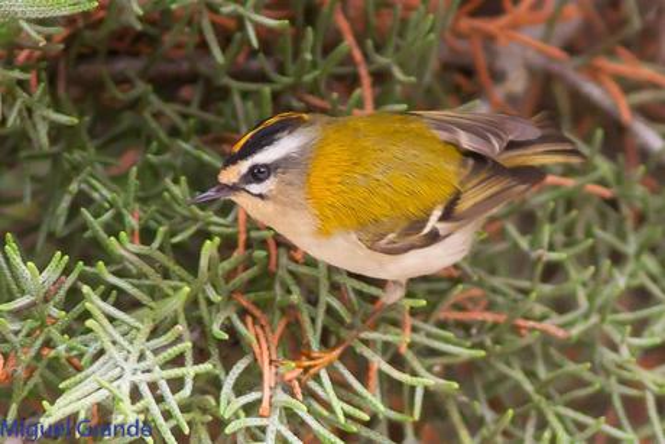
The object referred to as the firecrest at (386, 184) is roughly 8.6 cm long.
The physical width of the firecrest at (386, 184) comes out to 4.1 cm.
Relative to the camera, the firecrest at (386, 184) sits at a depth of 33.6 cm.
